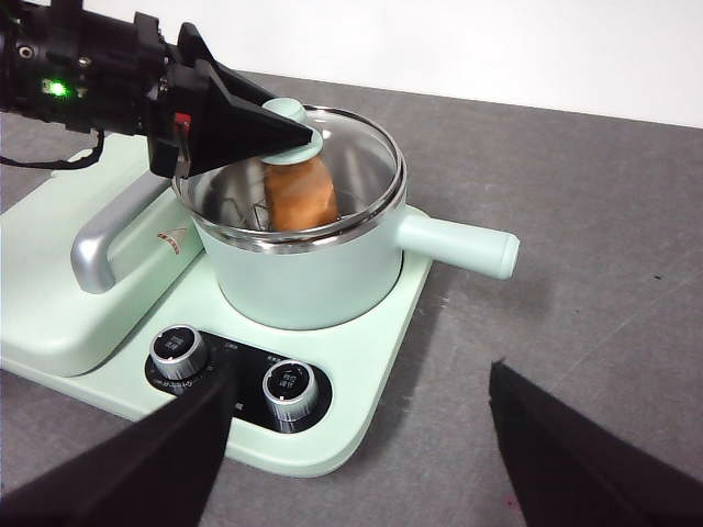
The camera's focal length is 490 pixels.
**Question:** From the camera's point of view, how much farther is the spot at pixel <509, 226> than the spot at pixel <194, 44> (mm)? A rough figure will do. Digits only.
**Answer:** 219

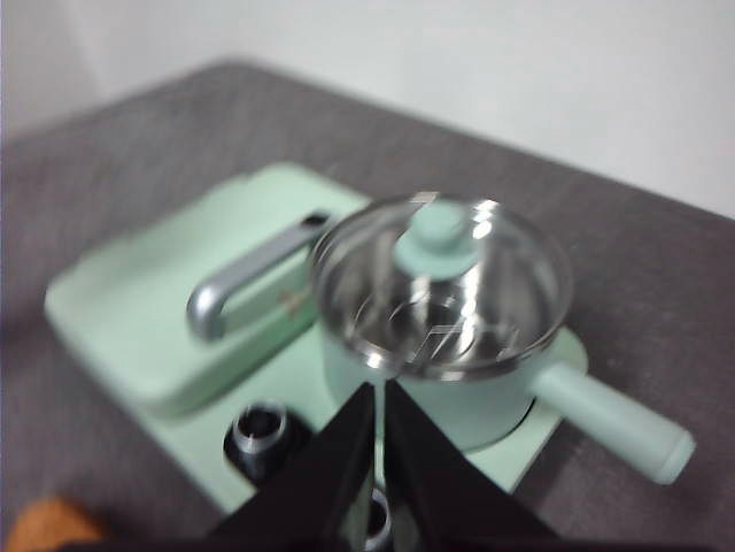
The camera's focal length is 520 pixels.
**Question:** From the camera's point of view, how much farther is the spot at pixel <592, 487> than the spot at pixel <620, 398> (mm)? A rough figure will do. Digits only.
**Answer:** 88

